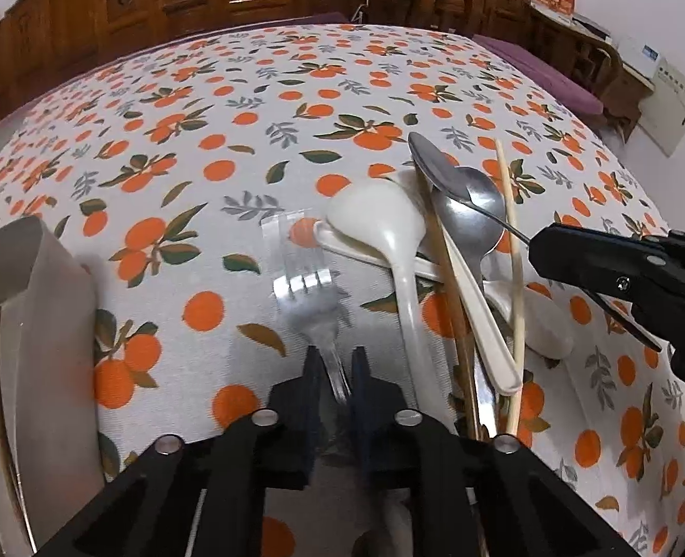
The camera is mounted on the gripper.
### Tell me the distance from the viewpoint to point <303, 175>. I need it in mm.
Around 192 millimeters.

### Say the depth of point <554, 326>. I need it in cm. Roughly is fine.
Around 13 centimeters.

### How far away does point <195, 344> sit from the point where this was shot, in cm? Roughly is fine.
Around 13 centimeters.

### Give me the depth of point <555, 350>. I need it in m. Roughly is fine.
Around 0.14 meters.

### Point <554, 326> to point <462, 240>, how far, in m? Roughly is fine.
Around 0.07 meters.

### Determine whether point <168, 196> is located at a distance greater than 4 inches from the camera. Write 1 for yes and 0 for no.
1

